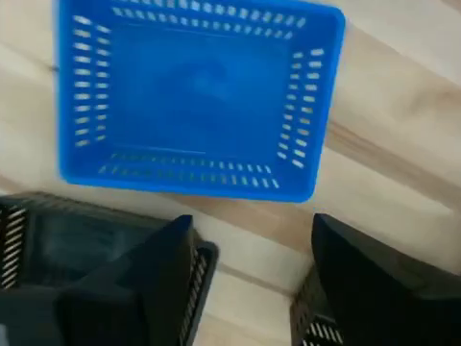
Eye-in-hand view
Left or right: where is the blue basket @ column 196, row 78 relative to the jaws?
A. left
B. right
A
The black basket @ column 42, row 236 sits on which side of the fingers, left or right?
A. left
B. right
A
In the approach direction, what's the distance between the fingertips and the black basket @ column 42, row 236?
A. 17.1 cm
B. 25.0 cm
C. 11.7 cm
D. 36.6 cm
C
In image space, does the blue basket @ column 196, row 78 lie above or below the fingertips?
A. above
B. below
A
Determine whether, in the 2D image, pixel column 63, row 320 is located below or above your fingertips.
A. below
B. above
A
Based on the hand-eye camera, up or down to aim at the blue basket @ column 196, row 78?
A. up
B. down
A
